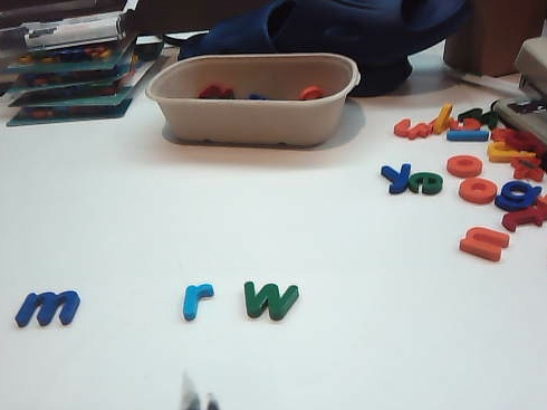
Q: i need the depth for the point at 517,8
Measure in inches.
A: 19.7 inches
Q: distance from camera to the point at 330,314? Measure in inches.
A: 11.2 inches
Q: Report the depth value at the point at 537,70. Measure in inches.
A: 16.0 inches
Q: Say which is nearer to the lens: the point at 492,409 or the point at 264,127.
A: The point at 492,409
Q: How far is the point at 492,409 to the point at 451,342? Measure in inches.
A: 1.5 inches
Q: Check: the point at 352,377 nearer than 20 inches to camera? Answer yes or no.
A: Yes
